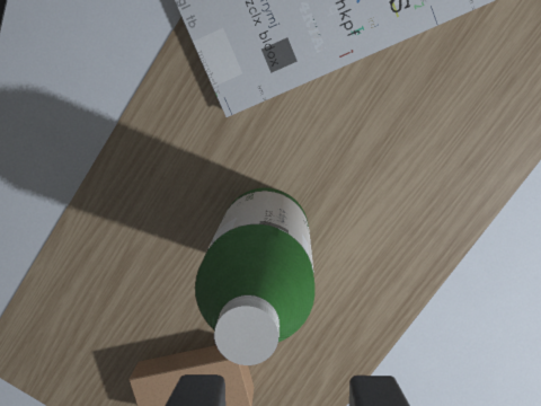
- dist the bottle near x=257, y=275 to the box near x=205, y=360? Reply in plain English.
- Taking depth into account, the bottle near x=257, y=275 and the box near x=205, y=360 are 18.7cm apart.
- Which has more distance from the camera: the bottle near x=257, y=275 or the box near x=205, y=360? Reply in plain English.
- In terms of distance to the camera, between the box near x=205, y=360 and the bottle near x=257, y=275 the larger belongs to the box.
- Along the viewing direction, how far away is the surface at x=74, y=42? Reply in plain English.
- Relative to the camera, the surface at x=74, y=42 sits at a depth of 42.4cm.
- How far apart are the surface at x=185, y=361 and the surface at x=74, y=42 in real space, point to point? Reply in plain English.
- A straight line from the surface at x=185, y=361 to the surface at x=74, y=42 would be 26.3cm long.
- For this image, determine the depth of the surface at x=34, y=144. Reply in plain English.
- Relative to the camera, the surface at x=34, y=144 sits at a depth of 44.2cm.
- At what distance from the camera does the surface at x=185, y=361 appear? Reply in plain English.
- The range from the camera to the surface at x=185, y=361 is 45.5cm.
- Find the distance between the surface at x=354, y=238 and the camera. Reply in plain English.
- In this image, the depth of the surface at x=354, y=238 is roughly 44.7cm.
- Which sits closer to the camera, the surface at x=227, y=393 or the surface at x=225, y=337, in this frame? Reply in plain English.
- Comparing the surface at x=227, y=393 with the surface at x=225, y=337, the nearer to the camera is the surface at x=225, y=337.
